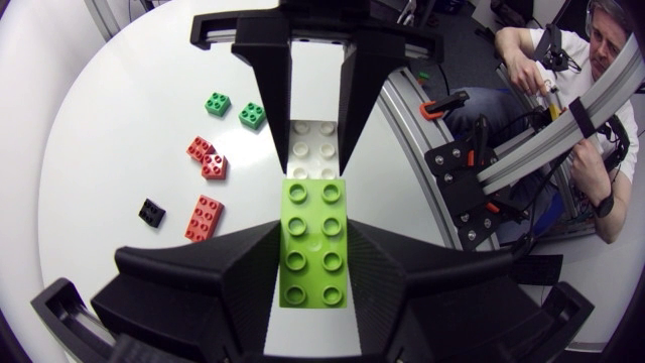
<question>What's the spatial distance between the spot at x=458, y=239 and the white brick at x=312, y=147?
(A) 18.3 centimeters
(B) 25.8 centimeters</question>
<answer>B</answer>
<question>Could you check which is nearer to the camera, the white brick at x=312, y=147 or the spot at x=267, y=139?
(A) the spot at x=267, y=139
(B) the white brick at x=312, y=147</question>
<answer>B</answer>
<question>what depth is the spot at x=278, y=162 at
(A) 12.0 centimeters
(B) 19.8 centimeters
(C) 32.6 centimeters
(D) 7.3 centimeters</question>
<answer>C</answer>
